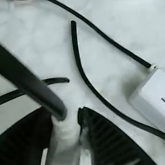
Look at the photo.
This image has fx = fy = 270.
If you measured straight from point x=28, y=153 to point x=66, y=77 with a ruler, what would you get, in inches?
About 3.6 in.

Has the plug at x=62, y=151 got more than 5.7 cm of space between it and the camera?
Yep.

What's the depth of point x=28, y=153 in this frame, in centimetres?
About 10.0 cm.

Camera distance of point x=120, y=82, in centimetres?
About 19.9 cm.

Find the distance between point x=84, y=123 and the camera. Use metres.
About 0.124 m.

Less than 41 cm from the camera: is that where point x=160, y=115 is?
Yep.

